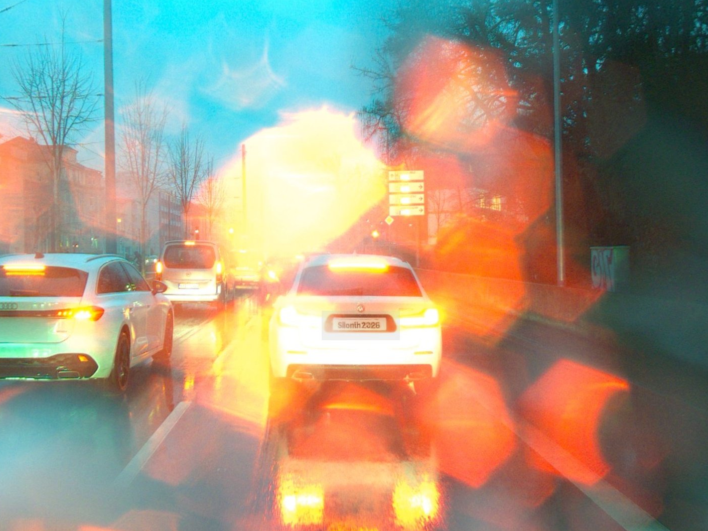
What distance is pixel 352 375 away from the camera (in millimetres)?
7835

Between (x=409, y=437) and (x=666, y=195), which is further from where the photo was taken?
(x=666, y=195)

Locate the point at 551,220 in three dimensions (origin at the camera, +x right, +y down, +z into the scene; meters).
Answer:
(5.07, -1.10, 20.99)

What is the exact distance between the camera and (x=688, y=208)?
13495 millimetres

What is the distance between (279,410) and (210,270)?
1301 centimetres

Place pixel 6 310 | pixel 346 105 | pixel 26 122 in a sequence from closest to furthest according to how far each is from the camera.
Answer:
pixel 6 310, pixel 26 122, pixel 346 105

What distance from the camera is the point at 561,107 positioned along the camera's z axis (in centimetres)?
1752

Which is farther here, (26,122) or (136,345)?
(26,122)

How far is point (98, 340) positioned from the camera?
7795 millimetres

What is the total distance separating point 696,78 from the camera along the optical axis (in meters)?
13.1

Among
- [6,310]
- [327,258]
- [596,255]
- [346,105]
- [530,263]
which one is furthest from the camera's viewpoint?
[346,105]

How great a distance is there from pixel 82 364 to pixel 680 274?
1029cm

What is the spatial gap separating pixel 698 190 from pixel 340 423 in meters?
9.23

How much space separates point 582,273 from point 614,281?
3736 millimetres

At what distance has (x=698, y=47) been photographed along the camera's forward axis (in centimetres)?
1170

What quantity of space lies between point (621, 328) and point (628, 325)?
0.26 m

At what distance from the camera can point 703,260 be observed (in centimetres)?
1202

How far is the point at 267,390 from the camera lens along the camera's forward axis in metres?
7.76

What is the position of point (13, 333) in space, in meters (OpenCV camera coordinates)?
(-3.18, 0.60, 7.49)

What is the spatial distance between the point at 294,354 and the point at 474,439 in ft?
6.13

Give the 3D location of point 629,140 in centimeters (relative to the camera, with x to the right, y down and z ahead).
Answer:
(446, -192, 1321)

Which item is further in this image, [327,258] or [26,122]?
[26,122]

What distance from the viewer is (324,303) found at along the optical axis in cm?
784
